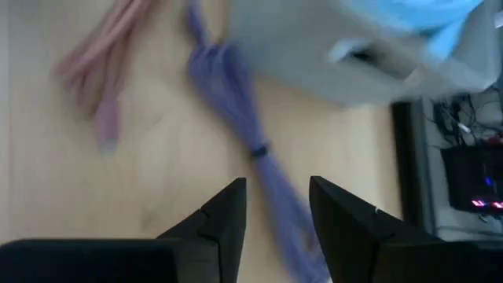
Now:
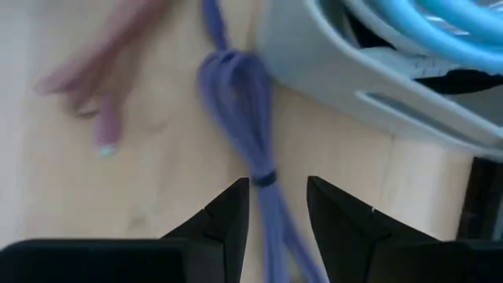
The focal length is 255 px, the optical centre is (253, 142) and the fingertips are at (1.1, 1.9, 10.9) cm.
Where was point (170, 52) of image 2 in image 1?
[157, 51]
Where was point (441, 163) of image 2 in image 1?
[373, 123]
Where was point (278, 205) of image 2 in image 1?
[276, 174]
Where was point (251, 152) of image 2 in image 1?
[246, 127]
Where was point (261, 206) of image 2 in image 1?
[261, 176]
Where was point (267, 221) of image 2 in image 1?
[269, 192]
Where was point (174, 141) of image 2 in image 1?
[174, 131]
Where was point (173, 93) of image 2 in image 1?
[165, 88]
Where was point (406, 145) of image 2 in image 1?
[350, 112]
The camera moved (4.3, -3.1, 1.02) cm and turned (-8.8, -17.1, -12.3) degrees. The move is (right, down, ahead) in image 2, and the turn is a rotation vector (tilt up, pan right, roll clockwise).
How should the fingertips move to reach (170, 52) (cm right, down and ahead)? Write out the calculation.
Same point in image 1: (157, 51)
Lens distortion: small
Without the rotation = (157, 51) rotated by (8.8, 17.1, 12.3) degrees = (259, -1)
Shift in x = 259 - 170 = 89 px
Pixels from centre = 259 - 253 = 6 px
Depth = (focal length * move right - pixels from centre * move ahead) / shift = (255 * 4.3 - 6 * 1.02) / 89 = (1096.5 - 6.12) / 89 = 1090.38 / 89 = 12.3 cm
Right of the camera = (x - centre x) * depth / focal length = (170 - 253) * 12.3 / 255 = -4.0 cm
Down from the camera = (y - centre y) * depth / focal length = (52 - 142) * 12.3 / 255 = -4.3 cm
From the fingertips = (right, down, depth) - fingertips = (-4.0, -4.3, 12.3) - (1.1, 1.9, 10.9) = (-5.1, -6.2, 1.4) cm
Is that point where the fingertips would close? no
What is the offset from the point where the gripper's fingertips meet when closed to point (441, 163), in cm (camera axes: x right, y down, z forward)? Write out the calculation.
Same point in image 1: (373, 123)
Lens distortion: small
Without the rotation = (373, 123) rotated by (8.8, 17.1, 12.3) degrees = (495, 116)
Shift in x = 495 - 441 = 54 px
Pixels from centre = 495 - 253 = 242 px
Depth = (focal length * move right - pixels from centre * move ahead) / shift = (255 * 4.3 - 242 * 1.02) / 54 = (1096.5 - 246.84) / 54 = 849.66 / 54 = 15.7 cm
Right of the camera ~ 11.7 cm
Down from the camera ~ 1.3 cm
From the fingertips = (right, down, depth) - fingertips = (11.7, 1.3, 15.7) - (1.1, 1.9, 10.9) = (10.6, -0.6, 4.8) cm
Is that point where the fingertips would close? no
